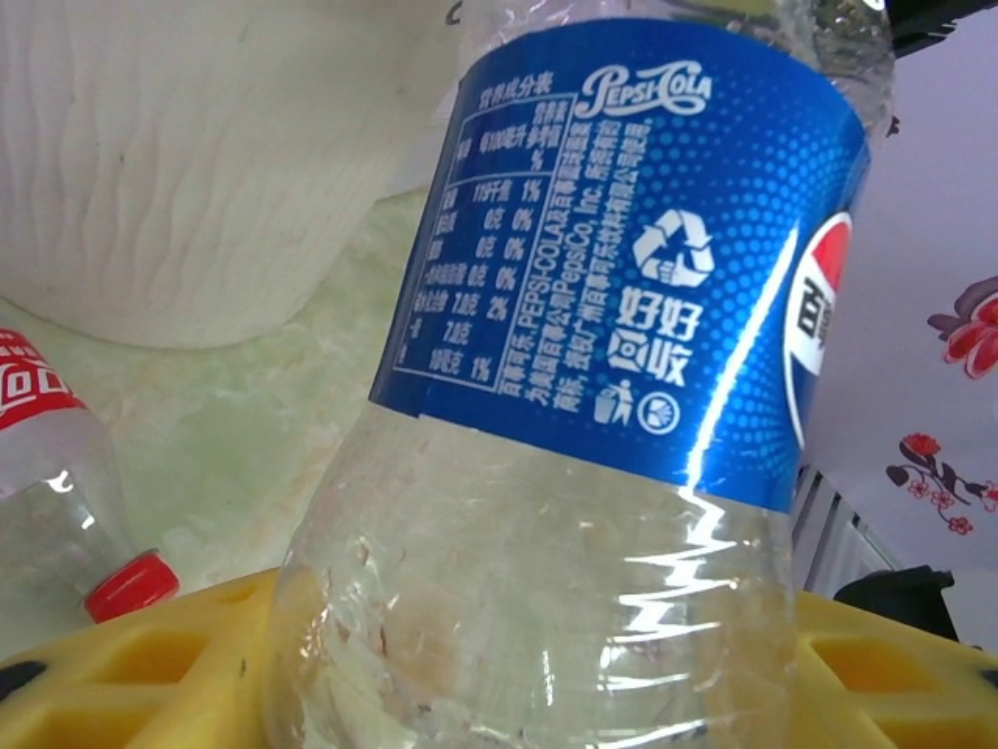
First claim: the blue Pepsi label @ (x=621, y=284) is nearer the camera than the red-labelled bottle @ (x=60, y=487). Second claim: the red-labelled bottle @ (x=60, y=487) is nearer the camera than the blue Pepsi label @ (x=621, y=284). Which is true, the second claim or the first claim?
the first claim
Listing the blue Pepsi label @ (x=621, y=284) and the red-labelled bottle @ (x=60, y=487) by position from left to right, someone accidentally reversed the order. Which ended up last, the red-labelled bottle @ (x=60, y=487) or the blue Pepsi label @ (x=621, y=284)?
the red-labelled bottle
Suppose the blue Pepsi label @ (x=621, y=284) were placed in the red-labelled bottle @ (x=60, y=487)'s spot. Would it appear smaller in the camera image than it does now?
yes
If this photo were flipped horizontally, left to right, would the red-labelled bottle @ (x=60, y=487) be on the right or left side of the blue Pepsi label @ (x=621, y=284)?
right
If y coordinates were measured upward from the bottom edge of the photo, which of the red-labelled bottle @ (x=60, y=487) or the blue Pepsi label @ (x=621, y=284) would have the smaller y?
the red-labelled bottle
